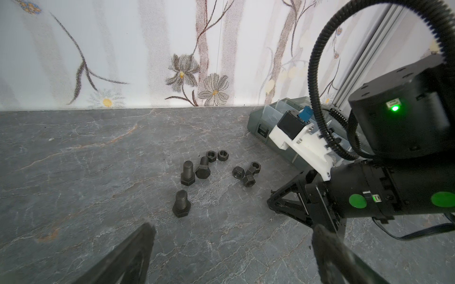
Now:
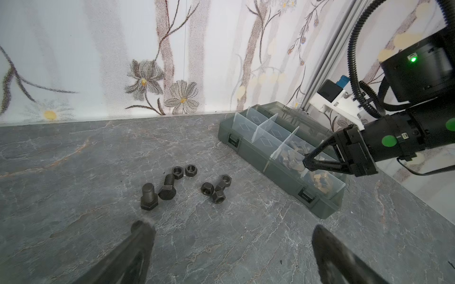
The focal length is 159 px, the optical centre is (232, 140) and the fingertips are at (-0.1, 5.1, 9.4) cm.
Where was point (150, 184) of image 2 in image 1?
[190, 162]
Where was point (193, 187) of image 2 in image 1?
[224, 170]
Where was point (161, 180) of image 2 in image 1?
[197, 162]
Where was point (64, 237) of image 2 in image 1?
[123, 198]
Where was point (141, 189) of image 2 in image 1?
[181, 167]
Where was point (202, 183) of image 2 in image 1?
[233, 167]
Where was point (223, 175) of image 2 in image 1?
[252, 162]
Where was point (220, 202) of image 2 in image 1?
[250, 185]
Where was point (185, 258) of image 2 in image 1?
[219, 230]
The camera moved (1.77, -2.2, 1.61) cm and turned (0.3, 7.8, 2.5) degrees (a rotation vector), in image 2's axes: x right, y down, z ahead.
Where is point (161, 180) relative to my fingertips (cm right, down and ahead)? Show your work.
Same point in image 1: (197, 162)
Lens distortion: small
Corrected for the turn = (197, 162) rotated by (-0.3, -7.8, -2.5) degrees = (174, 166)
Shift in y = 166 - 180 = -14 px
Pixels from centre = 166 - 140 = 26 px
Depth = (focal length * move down - pixels from centre * move ahead) / shift = (159 * (-2.2) - 26 * 1.61) / (-14) = (-349.8 - 41.86) / (-14) = -391.66 / (-14) = 28.0 cm
Right of the camera: about -12.6 cm
Down from the camera: about 6.8 cm
From the fingertips = (right, down, depth) - fingertips = (-12.6, 6.8, 28.0) - (-0.1, 5.1, 9.4) = (-12.5, 1.7, 18.6) cm
If I closed now, would that point be between the fingertips? no
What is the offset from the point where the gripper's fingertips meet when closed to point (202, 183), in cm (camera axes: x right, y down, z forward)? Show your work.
Same point in image 1: (233, 167)
Lens distortion: small, but non-square pixels can throw off triangulation
Depth: about 30.7 cm
Right of the camera: about -5.9 cm
Down from the camera: about 7.8 cm
From the fingertips = (right, down, depth) - fingertips = (-5.9, 7.8, 30.7) - (-0.1, 5.1, 9.4) = (-5.8, 2.7, 21.3) cm
If I closed now, would that point be between the fingertips? no
